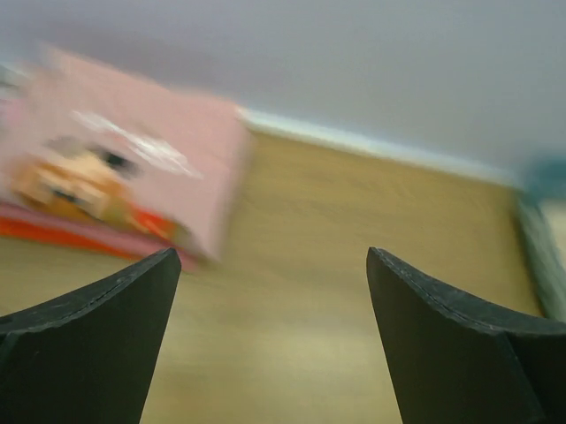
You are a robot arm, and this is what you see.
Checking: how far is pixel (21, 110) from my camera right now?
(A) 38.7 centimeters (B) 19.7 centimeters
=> (A) 38.7 centimeters
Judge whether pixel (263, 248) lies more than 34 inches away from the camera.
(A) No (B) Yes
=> (A) No
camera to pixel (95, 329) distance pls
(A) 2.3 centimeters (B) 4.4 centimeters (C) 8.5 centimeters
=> (C) 8.5 centimeters
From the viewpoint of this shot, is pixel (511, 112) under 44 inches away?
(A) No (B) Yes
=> (B) Yes
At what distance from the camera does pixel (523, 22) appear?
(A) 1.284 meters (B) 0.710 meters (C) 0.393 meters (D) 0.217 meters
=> (C) 0.393 meters
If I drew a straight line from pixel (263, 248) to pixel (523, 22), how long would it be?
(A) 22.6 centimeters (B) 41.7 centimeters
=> (B) 41.7 centimeters
